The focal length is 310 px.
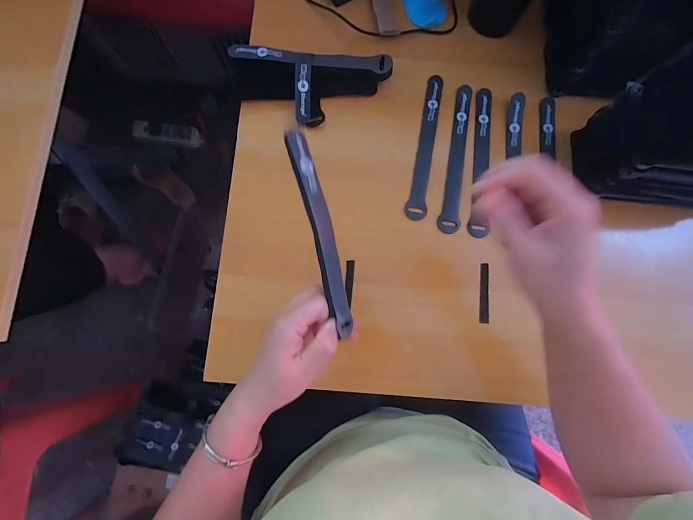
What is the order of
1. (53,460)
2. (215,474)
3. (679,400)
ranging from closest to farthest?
(215,474) < (679,400) < (53,460)

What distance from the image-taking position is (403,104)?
0.416m

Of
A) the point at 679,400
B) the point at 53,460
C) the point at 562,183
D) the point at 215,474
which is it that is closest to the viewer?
the point at 562,183

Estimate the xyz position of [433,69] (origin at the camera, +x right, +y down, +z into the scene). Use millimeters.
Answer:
(124, -271, 435)

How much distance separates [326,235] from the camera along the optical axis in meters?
0.274

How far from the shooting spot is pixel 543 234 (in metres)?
0.205

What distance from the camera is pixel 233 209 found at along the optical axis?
1.245 ft

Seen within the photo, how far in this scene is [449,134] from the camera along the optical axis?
406mm

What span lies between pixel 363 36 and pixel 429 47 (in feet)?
0.322

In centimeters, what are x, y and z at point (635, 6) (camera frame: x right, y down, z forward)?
(31.0, -27.2, 32.9)

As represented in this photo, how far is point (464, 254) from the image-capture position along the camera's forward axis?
36.5 cm

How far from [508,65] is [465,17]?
0.099 metres

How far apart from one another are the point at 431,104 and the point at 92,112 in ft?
3.359

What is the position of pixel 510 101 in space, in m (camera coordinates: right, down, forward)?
(0.221, -0.214, 0.414)

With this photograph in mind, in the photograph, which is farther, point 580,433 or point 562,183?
point 580,433

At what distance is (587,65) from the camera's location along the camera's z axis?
38.5 centimetres

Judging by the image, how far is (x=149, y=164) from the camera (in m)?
0.903

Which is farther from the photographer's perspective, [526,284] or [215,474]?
[215,474]

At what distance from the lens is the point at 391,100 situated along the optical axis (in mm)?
418

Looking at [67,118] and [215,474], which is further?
[67,118]

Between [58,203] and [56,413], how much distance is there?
1.802ft

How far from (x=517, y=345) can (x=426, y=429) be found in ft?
0.476

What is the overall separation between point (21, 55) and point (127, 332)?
633 mm
